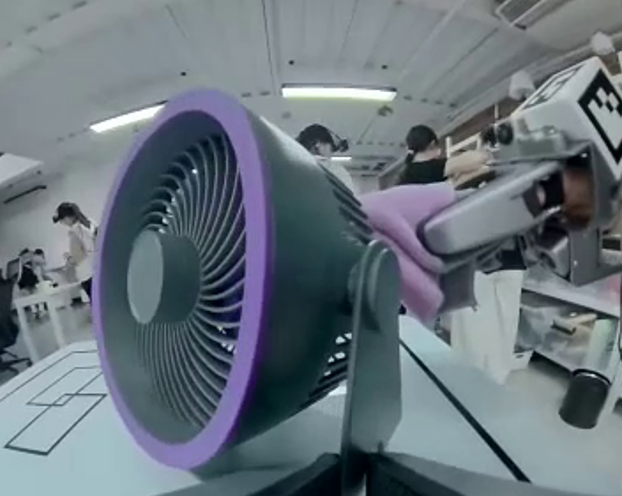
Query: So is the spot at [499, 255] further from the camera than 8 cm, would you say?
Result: yes
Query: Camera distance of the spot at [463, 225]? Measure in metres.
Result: About 0.15 m from the camera.
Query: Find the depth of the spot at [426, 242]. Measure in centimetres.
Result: It's 16 cm away.
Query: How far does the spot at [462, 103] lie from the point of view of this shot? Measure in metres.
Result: Looks like 3.64 m.
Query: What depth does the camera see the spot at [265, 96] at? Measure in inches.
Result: Roughly 146 in from the viewpoint.
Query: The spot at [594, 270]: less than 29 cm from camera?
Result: yes
